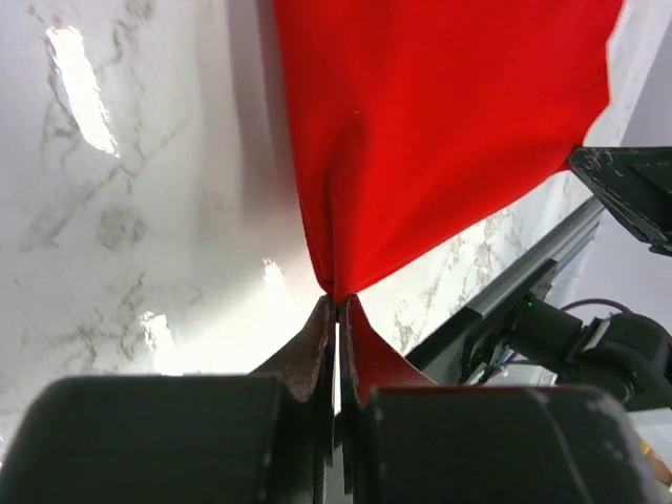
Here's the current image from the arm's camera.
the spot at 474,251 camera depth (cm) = 31.3
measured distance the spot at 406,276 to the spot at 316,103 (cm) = 14.2
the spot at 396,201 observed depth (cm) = 16.4
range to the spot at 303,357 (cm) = 9.1
